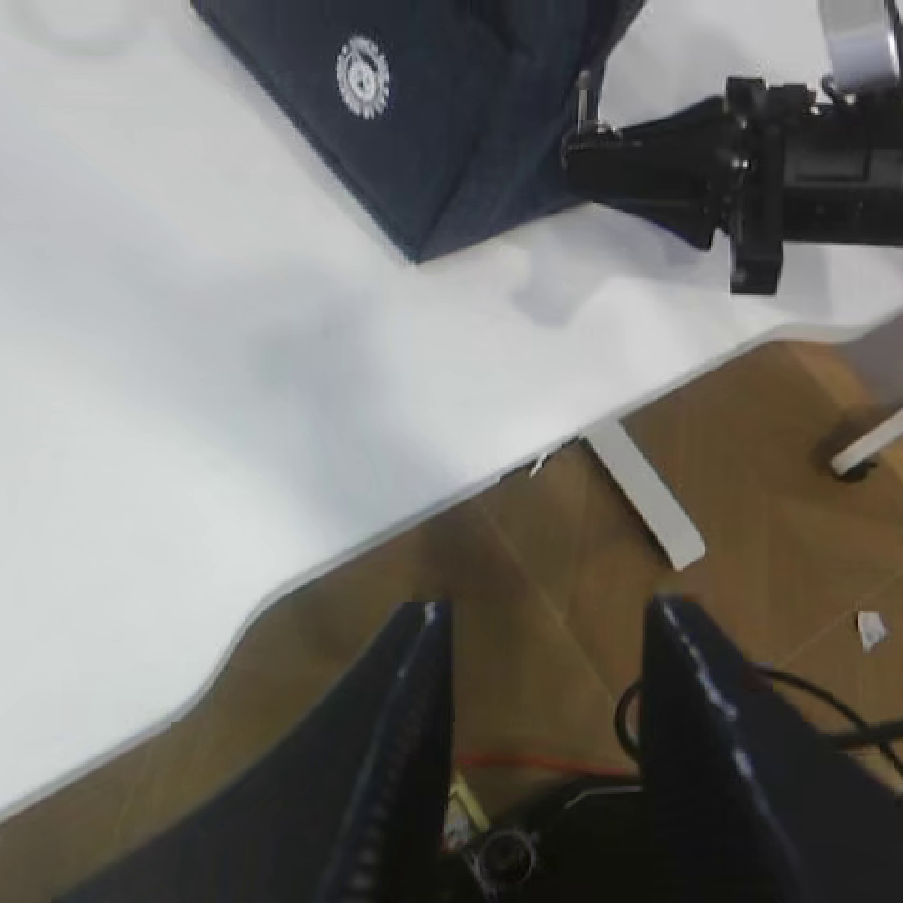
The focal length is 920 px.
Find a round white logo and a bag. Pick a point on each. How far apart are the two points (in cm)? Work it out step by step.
Round white logo: pixel (364, 70), depth ≈ 42.9 cm
Bag: pixel (439, 104), depth ≈ 41.1 cm
Gap across the image ≈ 4.2 cm
Depth gap = 42.9 − 41.1 = 1.8 cm
Distance = √(gap across the image² + depth gap²) = √(4.2² + 1.8²) = 4.6 cm
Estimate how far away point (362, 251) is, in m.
0.470
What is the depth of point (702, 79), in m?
0.618
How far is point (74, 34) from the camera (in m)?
0.487
